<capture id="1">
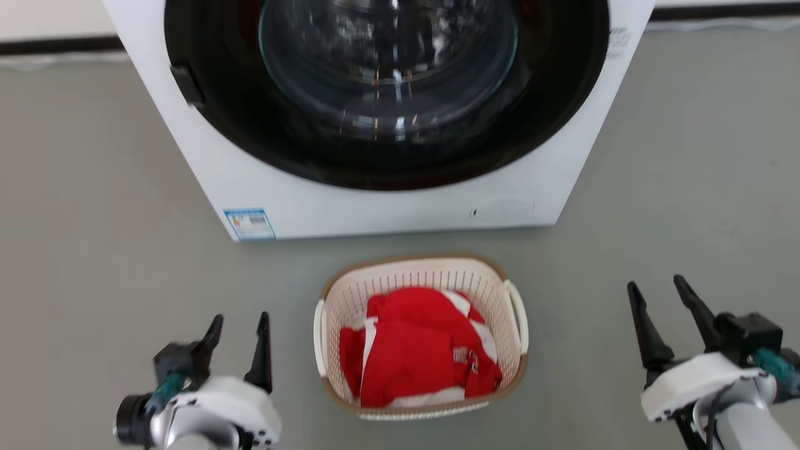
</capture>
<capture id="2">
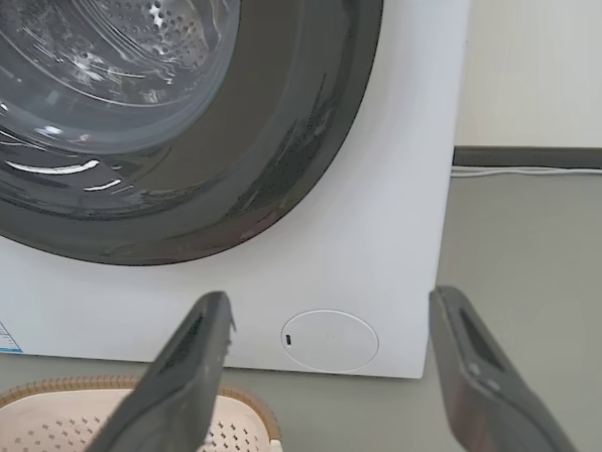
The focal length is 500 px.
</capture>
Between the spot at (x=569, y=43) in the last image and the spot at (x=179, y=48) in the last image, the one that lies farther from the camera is the spot at (x=569, y=43) in the last image.
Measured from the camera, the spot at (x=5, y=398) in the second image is forty-seven centimetres away.
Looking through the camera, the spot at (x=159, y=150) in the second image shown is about forty centimetres away.
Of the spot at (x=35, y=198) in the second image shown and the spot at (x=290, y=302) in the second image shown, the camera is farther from the spot at (x=290, y=302) in the second image shown.
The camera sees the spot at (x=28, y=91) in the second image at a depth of forty-three centimetres.
